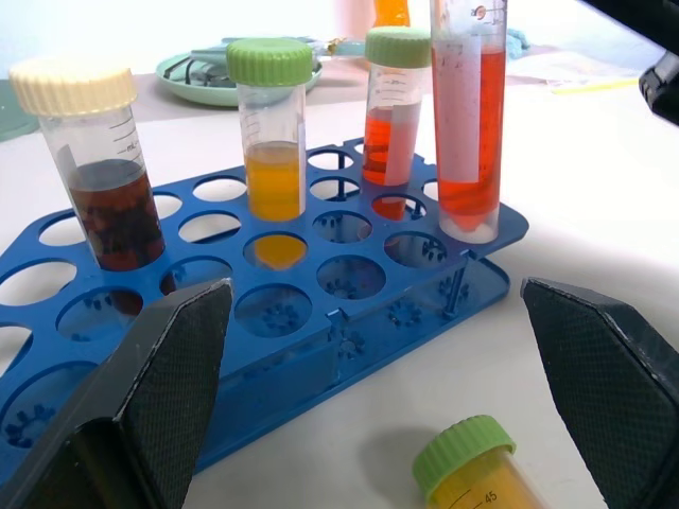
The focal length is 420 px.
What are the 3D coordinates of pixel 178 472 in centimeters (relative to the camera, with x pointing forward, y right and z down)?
(6.9, -2.7, 3.6)

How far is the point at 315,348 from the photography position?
15.1 centimetres

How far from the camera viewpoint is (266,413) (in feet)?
0.526

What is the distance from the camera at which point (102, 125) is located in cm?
13.8

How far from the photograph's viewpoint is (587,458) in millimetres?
77

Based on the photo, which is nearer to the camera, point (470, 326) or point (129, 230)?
point (129, 230)

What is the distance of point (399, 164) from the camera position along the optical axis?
0.228 m

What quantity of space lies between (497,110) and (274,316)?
0.132 m

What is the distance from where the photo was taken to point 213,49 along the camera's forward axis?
0.466 metres

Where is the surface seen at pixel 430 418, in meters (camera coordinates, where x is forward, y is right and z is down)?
(0.169, 0.037, 0.066)

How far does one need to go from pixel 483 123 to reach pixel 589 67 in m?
0.637

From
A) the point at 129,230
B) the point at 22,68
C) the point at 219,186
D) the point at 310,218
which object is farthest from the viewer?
the point at 219,186

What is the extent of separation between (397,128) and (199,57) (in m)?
0.338

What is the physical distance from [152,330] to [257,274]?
0.100 m

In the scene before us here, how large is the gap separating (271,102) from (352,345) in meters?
0.111

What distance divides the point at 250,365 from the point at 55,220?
13.6 cm

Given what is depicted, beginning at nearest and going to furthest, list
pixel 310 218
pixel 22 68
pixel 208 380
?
pixel 208 380, pixel 22 68, pixel 310 218

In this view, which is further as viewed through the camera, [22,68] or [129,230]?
[129,230]

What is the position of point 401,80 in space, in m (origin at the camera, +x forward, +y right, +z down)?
(0.195, 0.029, -0.082)

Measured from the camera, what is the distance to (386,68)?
0.195 meters

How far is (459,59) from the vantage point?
0.156 m

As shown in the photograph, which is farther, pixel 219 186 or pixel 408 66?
pixel 219 186

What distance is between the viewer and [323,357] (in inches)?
6.14
